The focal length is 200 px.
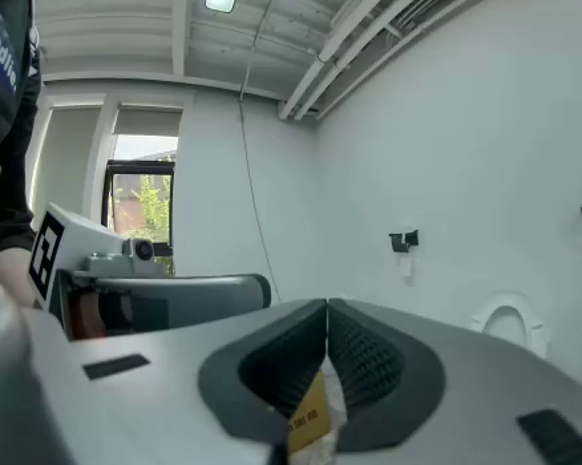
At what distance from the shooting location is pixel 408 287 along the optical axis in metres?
1.263

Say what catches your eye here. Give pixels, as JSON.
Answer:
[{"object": "raised seat", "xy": [508, 322]}]

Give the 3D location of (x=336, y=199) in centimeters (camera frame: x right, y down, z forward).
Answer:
(45.6, -32.2, 195.1)

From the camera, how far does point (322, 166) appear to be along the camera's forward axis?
2.157m

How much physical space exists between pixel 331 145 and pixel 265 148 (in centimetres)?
71.4

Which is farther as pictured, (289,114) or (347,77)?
(289,114)

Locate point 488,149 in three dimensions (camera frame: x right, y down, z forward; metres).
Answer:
(1.028, -0.404, 0.689)

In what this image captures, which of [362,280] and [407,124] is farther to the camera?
[362,280]

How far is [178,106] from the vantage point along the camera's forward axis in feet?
5.888

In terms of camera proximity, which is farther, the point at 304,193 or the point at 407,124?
the point at 304,193

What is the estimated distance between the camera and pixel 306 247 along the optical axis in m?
2.085

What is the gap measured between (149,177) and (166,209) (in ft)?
1.281

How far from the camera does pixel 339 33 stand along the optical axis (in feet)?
3.206

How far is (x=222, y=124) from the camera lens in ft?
6.149

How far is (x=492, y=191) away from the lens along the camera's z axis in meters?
0.712

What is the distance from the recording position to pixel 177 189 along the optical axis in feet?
5.592

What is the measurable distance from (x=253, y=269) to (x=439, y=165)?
1724 millimetres

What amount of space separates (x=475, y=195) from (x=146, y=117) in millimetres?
2925
